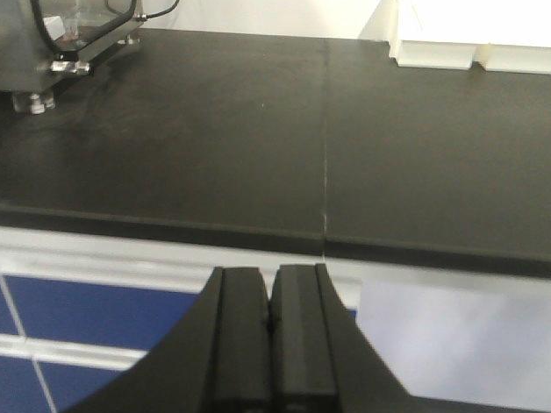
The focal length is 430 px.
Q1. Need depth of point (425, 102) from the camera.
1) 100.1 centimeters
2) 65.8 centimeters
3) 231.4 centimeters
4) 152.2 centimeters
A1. 2)

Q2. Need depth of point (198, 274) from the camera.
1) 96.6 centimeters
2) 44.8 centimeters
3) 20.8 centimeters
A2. 2)

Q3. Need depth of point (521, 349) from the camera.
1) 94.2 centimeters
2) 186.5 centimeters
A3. 1)

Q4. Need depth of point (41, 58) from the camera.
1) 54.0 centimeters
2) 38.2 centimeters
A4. 1)

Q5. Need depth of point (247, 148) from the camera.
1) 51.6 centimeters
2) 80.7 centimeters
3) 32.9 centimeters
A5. 1)

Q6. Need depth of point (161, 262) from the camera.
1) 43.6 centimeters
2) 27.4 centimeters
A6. 1)

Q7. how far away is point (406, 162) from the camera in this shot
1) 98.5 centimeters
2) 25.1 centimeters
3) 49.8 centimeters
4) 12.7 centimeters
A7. 3)

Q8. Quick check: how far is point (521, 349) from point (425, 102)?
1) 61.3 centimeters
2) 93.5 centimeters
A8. 1)

